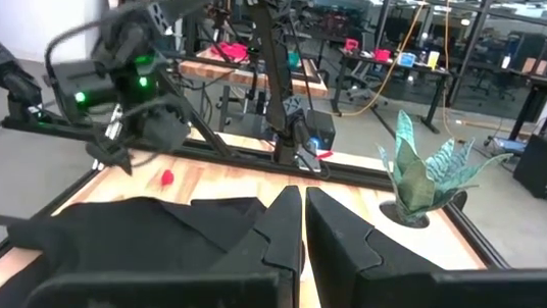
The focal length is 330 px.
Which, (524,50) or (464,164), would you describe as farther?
(524,50)

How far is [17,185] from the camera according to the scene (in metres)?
1.954

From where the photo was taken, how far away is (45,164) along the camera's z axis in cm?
219.5

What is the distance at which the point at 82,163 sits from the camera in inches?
89.74

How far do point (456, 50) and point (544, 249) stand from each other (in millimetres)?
3104

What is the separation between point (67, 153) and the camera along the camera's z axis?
7.808 ft

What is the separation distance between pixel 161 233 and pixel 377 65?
4197mm

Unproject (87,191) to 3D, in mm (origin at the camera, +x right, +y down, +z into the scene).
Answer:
(-325, 65, 583)

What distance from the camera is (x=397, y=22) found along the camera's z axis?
4.265m

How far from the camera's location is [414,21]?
420.8cm

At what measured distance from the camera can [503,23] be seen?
4.207m

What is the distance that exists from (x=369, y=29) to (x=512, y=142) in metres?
2.179

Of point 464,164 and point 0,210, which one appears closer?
point 464,164

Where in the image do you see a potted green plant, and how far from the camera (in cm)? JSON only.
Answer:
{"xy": [424, 169], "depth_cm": 43.2}

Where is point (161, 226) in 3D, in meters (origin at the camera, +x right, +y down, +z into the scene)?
(-0.164, 0.107, 0.492)

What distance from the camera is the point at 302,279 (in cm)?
47.7

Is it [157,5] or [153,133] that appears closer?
[157,5]

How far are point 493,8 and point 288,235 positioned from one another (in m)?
5.340
